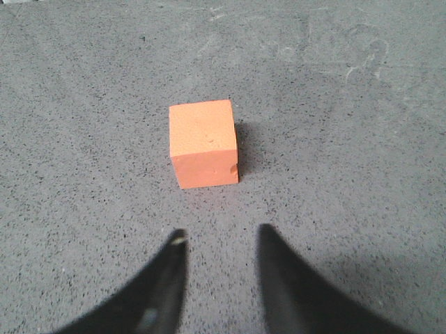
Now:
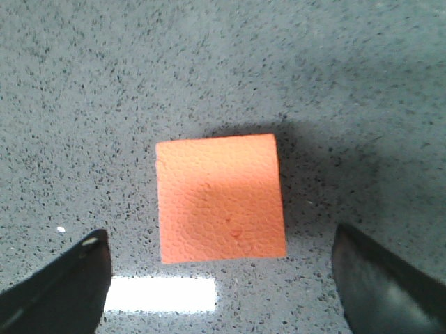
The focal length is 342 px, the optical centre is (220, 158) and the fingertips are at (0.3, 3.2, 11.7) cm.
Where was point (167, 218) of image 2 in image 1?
[174, 136]
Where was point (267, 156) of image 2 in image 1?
[226, 108]
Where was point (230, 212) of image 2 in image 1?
[207, 132]
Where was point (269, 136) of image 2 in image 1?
[227, 100]
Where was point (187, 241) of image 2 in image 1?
[184, 145]
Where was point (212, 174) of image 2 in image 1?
[198, 116]
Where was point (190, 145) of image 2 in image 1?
[187, 105]
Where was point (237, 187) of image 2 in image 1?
[211, 121]
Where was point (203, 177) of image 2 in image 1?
[194, 118]
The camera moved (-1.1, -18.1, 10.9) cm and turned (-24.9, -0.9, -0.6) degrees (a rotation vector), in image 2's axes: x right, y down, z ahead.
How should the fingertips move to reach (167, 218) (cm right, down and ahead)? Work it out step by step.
In image 1: (174, 136)
Lens distortion: small
Corrected for the turn = (174, 136) rotated by (24.9, 0.9, 0.6) degrees = (175, -29)
Disparity in y = -29 - 218 = -247 px
Pixels from centre = -29 - 158 = -187 px
Depth = (focal length × move down - pixels from centre × move ahead) / disparity = (342 × (-18.1) - (-187) × 10.9) / (-247) = (-6190.2 - (-2038.3)) / (-247) = -4151.9 / (-247) = 16.8 cm
Right of the camera = (x - centre x) × depth / focal length = (167 - 220) × 16.8 / 342 = -2.6 cm
Down from the camera = (y - centre y) × depth / focal length = (218 - 158) × 16.8 / 342 = 2.9 cm
Offset = (right, down, depth) - fingertips = (-2.6, 2.9, 16.8) - (0.3, 3.2, 11.7) = (-2.9, -0.3, 5.1) cm
Is that point where the fingertips would close? no
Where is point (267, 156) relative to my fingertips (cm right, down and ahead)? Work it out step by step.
In image 1: (226, 108)
Lens distortion: small
Corrected for the turn = (226, 108) rotated by (24.9, 0.9, 0.6) degrees = (235, -66)
Disparity in y = -66 - 156 = -222 px
Pixels from centre = -66 - 158 = -224 px
Depth = (focal length × move down - pixels from centre × move ahead) / disparity = (342 × (-18.1) - (-224) × 10.9) / (-222) = (-6190.2 - (-2441.6)) / (-222) = -3748.6 / (-222) = 16.9 cm
Right of the camera = (x - centre x) × depth / focal length = (267 - 220) × 16.9 / 342 = 2.3 cm
Down from the camera = (y - centre y) × depth / focal length = (156 - 158) × 16.9 / 342 = -0.1 cm
Offset = (right, down, depth) - fingertips = (2.3, -0.1, 16.9) - (0.3, 3.2, 11.7) = (2.0, -3.3, 5.2) cm
Is that point where the fingertips would close? no
